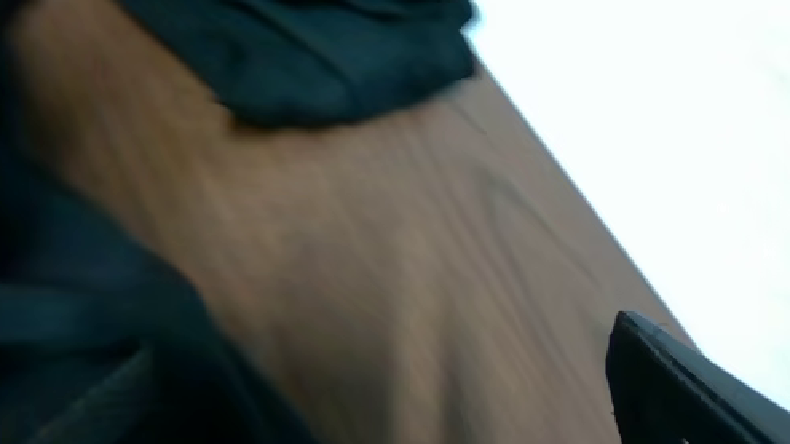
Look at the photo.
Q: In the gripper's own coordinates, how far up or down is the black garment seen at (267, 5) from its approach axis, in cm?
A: up by 4.0 centimetres
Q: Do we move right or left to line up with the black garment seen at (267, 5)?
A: left
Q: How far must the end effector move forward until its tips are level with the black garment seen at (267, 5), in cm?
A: around 15.7 centimetres
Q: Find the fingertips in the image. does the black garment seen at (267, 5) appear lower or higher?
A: higher
